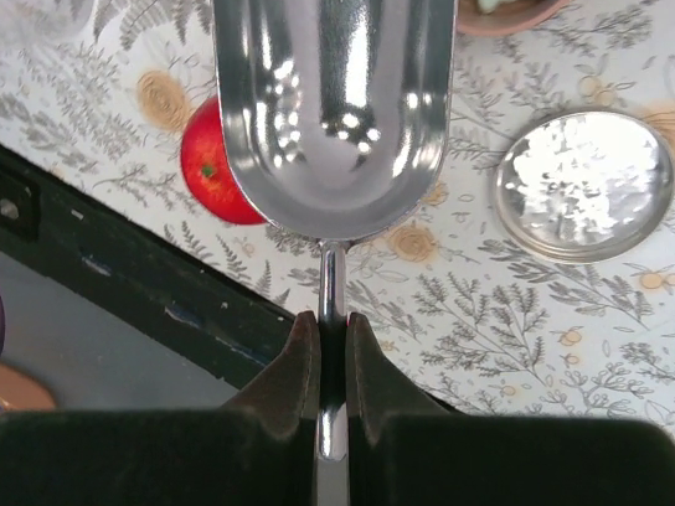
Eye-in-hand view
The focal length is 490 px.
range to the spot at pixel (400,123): 4.6 inches
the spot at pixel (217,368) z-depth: 18.4 inches
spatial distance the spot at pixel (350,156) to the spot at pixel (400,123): 0.6 inches
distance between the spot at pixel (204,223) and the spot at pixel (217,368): 6.5 inches
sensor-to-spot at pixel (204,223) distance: 14.5 inches
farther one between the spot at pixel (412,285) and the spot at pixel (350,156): the spot at pixel (412,285)
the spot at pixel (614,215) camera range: 10.2 inches
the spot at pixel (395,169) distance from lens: 4.7 inches
